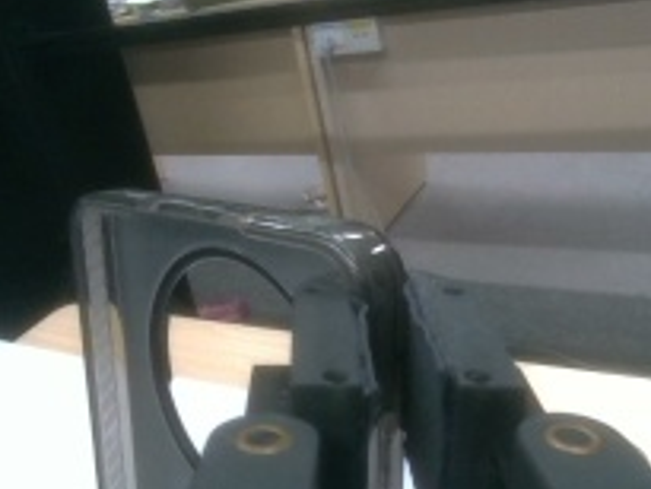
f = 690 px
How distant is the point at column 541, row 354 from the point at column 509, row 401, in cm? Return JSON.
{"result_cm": 153.5}
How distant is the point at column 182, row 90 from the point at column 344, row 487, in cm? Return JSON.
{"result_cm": 205.5}
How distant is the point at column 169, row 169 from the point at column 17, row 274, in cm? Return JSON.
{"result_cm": 146.1}
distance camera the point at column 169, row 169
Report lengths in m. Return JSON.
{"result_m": 2.967}
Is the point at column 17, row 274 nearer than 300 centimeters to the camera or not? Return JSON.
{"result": true}
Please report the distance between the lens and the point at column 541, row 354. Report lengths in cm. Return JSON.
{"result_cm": 152.3}
